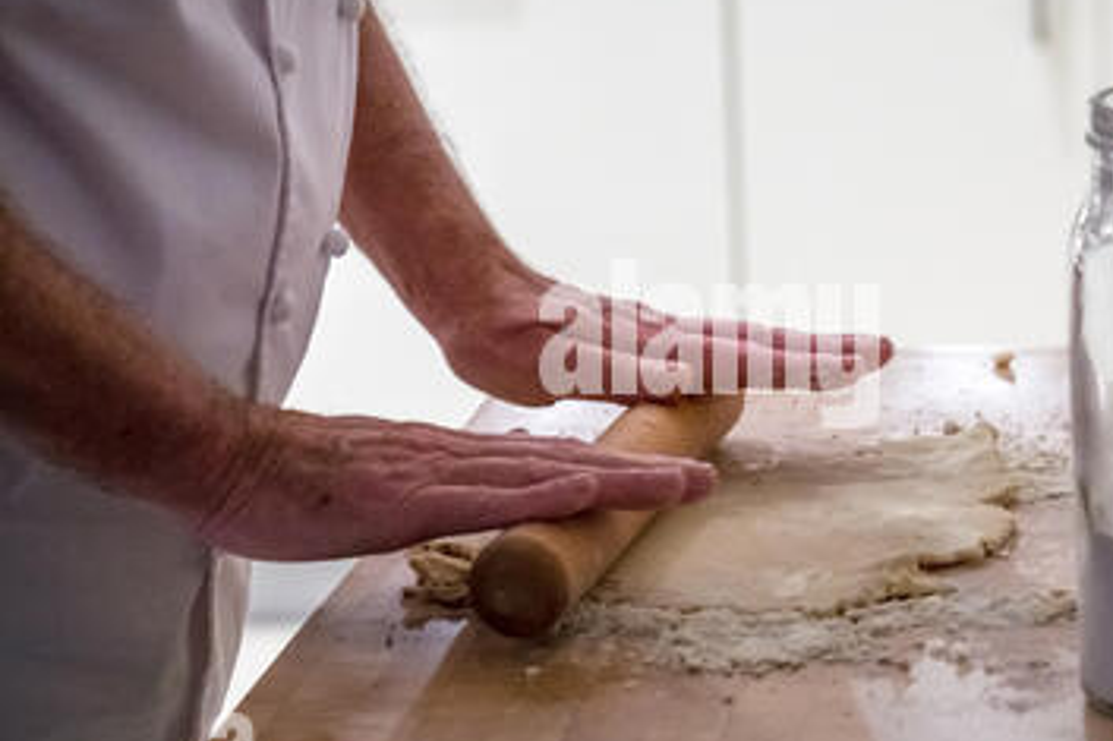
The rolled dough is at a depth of 6.1 ft.
